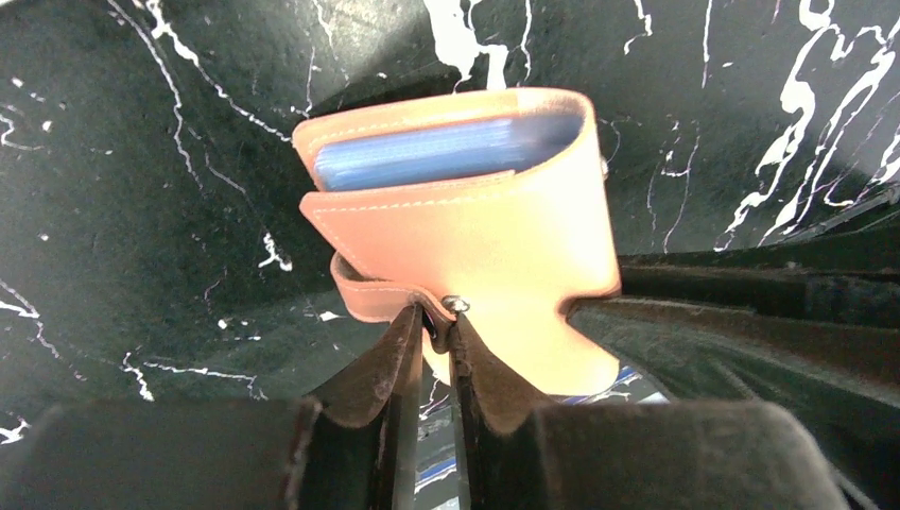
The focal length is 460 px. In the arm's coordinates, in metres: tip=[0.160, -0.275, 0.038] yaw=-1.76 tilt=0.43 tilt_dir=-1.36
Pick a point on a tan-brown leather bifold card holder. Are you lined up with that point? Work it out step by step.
Tan-brown leather bifold card holder: pixel (457, 211)
Going straight down, the gripper lands at: (410, 269)
Error right in the picture ≈ 0.001 m
Error up in the picture ≈ 0.050 m
Picture right, in the arm's axes = (cos(yaw), sin(yaw)) = (cos(-1.76), sin(-1.76)) = (-0.188, -0.982)
Picture up, in the arm's axes = (-sin(yaw), cos(yaw)) = (0.982, -0.188)
Move = error right × picture right + error up × picture up = 0.001 × (-0.188, -0.982) + 0.050 × (0.982, -0.188) = (0.049, -0.010) m
Target = tip + move = (0.160, -0.275) + (0.049, -0.010) = (0.209, -0.285) m
Length of the move = √(0.049² + (-0.010)²) = 0.050 m
Lined up (within 0.02 m)? 0.050 ≥ 0.02, so no
